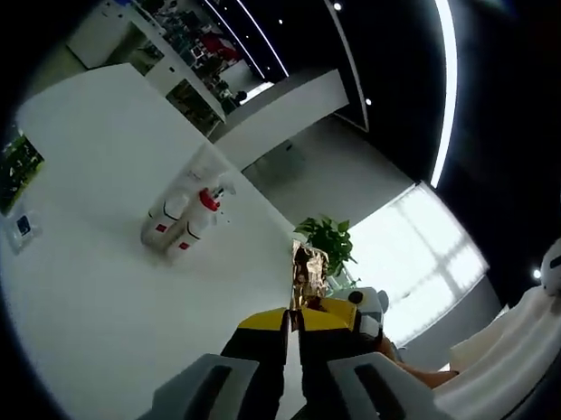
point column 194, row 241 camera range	28.3 cm.
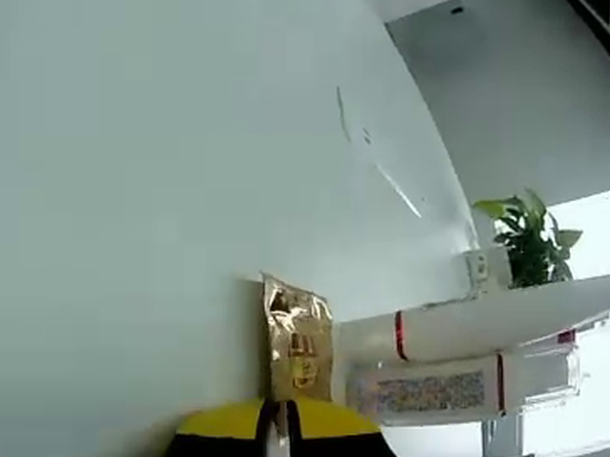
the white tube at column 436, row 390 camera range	14.5 cm.
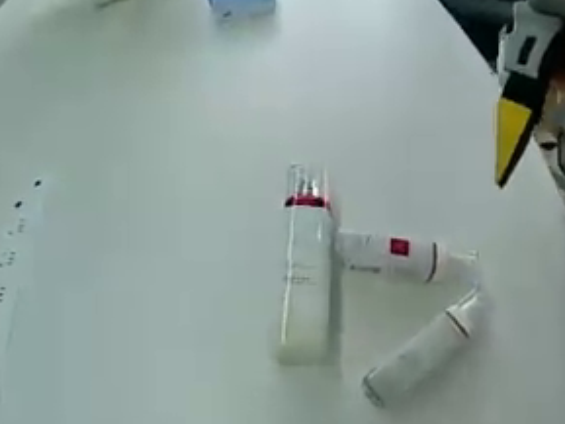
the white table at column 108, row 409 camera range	26.8 cm.
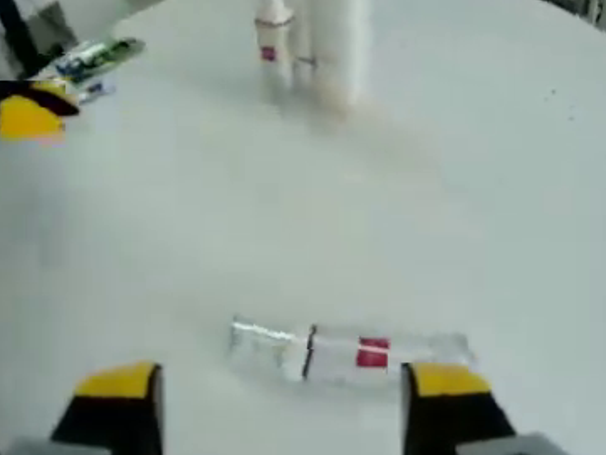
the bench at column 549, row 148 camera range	27.4 cm.
